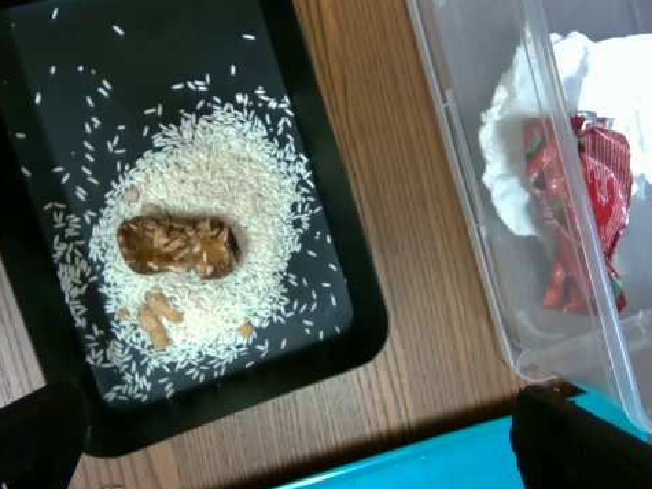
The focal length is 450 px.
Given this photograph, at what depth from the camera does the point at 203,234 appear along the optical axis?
0.259m

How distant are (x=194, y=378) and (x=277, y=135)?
0.162 metres

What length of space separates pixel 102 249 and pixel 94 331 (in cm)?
5.0

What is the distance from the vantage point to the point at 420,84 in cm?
30.9

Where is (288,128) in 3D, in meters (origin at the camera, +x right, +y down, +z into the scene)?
(-0.024, -0.074, 0.286)

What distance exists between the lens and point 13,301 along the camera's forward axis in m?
0.252

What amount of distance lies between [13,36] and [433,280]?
303 mm

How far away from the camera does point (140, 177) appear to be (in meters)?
0.264

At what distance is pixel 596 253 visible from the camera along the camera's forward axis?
217 millimetres

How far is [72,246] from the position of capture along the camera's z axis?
0.841ft

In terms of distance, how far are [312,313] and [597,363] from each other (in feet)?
0.532

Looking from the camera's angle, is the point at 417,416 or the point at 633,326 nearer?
the point at 417,416

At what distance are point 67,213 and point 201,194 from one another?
79mm

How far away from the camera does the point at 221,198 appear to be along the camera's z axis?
275 millimetres

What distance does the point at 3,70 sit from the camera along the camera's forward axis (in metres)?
0.248

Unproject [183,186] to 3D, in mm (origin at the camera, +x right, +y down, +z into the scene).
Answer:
(-88, -36, 269)

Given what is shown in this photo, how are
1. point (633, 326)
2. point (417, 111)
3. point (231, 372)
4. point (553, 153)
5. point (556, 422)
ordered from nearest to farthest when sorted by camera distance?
point (556, 422) < point (553, 153) < point (231, 372) < point (417, 111) < point (633, 326)

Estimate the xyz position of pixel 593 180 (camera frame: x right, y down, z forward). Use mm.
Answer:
(161, -38, 276)

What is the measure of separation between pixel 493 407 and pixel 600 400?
0.248 ft

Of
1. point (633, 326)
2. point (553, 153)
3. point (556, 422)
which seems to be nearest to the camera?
point (556, 422)

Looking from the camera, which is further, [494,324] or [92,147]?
[494,324]

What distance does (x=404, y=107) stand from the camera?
0.306 meters
